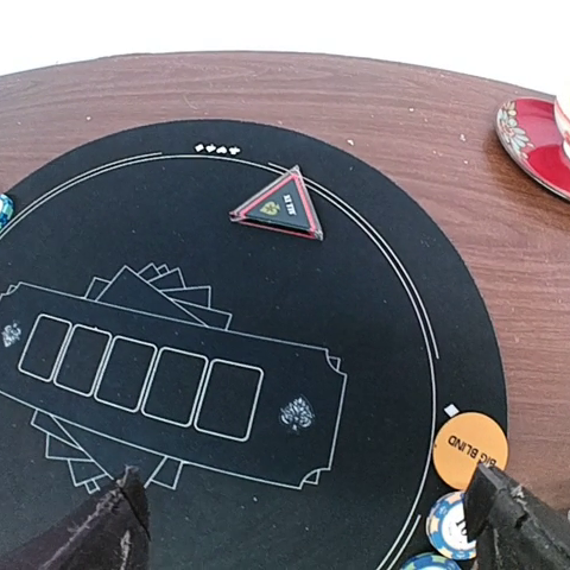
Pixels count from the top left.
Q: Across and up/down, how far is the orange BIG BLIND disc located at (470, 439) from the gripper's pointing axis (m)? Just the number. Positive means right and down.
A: (0.098, 0.085)
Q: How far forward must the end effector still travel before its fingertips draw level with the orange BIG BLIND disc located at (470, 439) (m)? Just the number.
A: 0.096
